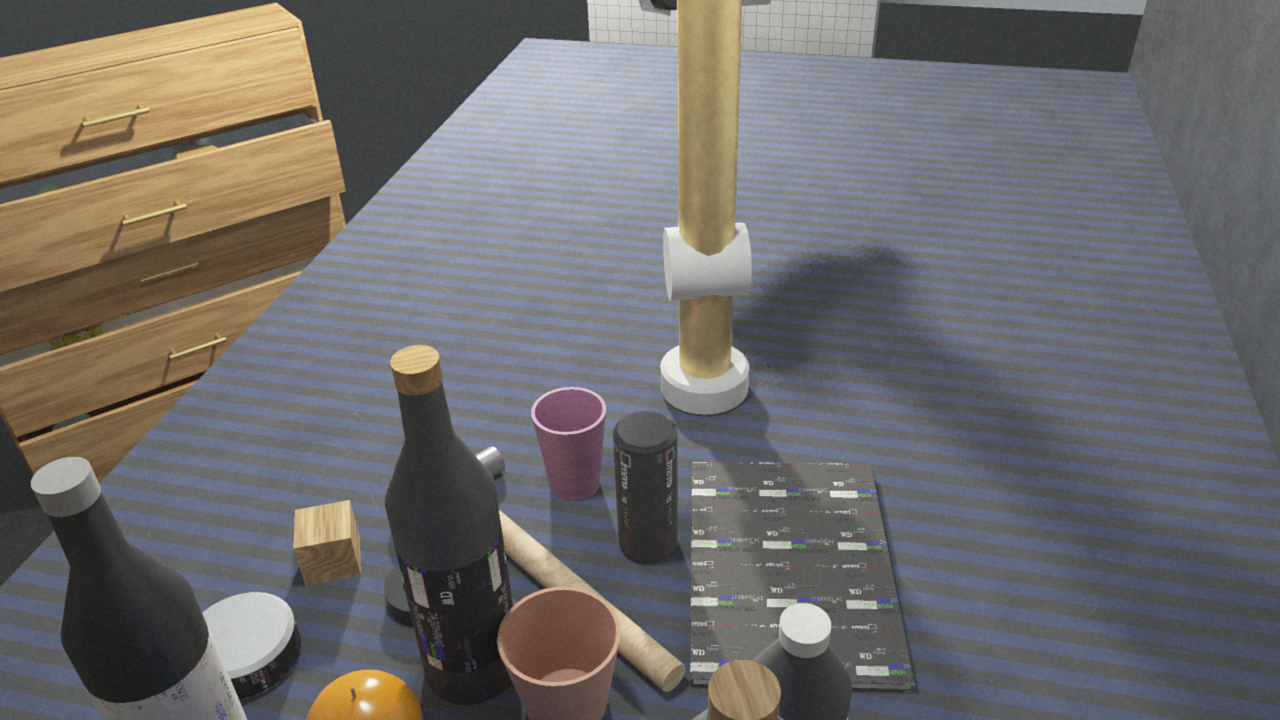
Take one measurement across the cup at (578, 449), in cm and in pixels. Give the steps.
Physical size ≈ 10.4 cm
Endpoints: (563, 388), (590, 496)
Apparent size = √((590 − 563)² + (496 − 388)²) = 111 px
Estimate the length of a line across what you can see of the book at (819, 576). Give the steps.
Physical size ≈ 17.0 cm
Endpoints: (691, 575), (892, 577)
Apparent size = √((892 − 691)² + (577 − 575)²) = 201 px
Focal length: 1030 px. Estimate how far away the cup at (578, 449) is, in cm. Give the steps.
Depth = focal length × physical size ÷ apparent size = 1030 × 10.4 ÷ 111 = 96.5 cm
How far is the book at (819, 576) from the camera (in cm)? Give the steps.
Depth = focal length × physical size ÷ apparent size = 1030 × 17.0 ÷ 201 = 87.1 cm
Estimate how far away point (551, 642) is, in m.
0.79
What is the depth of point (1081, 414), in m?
1.05
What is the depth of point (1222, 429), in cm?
102.6
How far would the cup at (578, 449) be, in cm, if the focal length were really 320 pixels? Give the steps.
Depth = focal length × physical size ÷ apparent size = 320 × 10.4 ÷ 111 = 30.0 cm
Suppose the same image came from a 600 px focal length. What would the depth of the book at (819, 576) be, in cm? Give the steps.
Depth = focal length × physical size ÷ apparent size = 600 × 17.0 ÷ 201 = 50.7 cm
